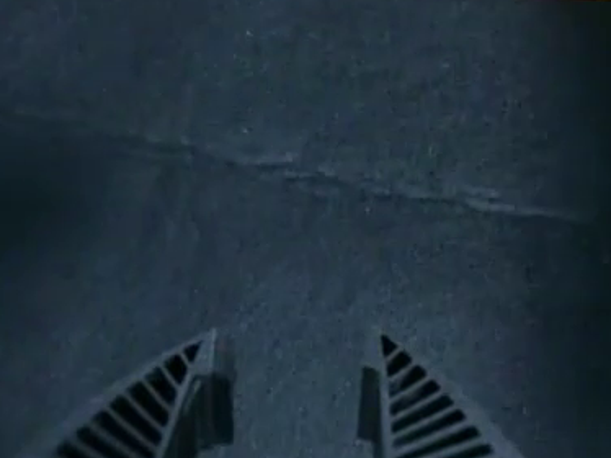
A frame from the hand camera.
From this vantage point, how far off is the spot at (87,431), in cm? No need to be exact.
Around 10 cm.
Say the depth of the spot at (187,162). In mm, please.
Around 280 mm.
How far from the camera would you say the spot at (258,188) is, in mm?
Around 278 mm.
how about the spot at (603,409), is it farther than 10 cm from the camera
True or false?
True.
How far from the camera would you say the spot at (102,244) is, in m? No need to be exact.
Around 0.27 m.
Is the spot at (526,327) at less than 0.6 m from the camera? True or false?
True.
